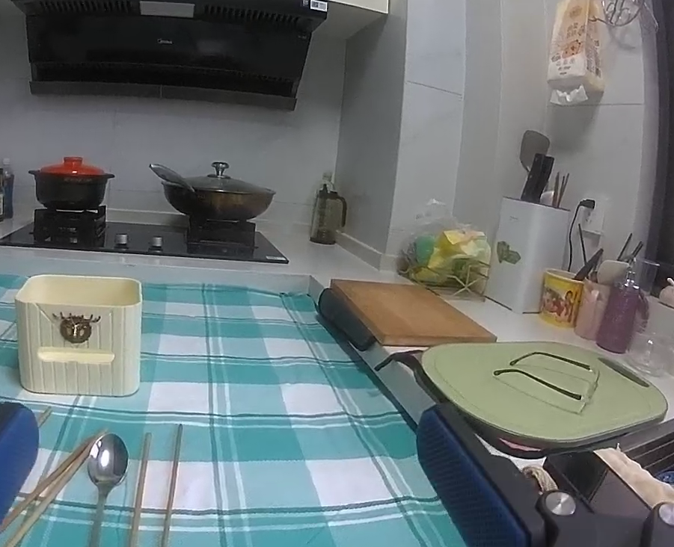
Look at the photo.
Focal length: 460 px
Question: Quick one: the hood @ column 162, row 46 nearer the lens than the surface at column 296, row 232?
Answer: yes

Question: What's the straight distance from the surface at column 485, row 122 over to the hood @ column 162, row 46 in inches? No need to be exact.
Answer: 36

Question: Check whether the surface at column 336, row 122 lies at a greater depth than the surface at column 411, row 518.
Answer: yes

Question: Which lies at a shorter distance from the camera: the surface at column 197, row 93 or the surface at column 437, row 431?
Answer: surface at column 437, row 431

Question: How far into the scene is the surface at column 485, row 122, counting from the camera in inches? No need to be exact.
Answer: 43

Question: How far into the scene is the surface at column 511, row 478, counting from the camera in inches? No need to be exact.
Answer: 3

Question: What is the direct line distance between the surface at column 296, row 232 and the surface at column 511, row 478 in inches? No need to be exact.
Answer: 60

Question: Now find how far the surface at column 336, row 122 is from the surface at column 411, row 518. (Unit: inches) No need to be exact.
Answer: 55

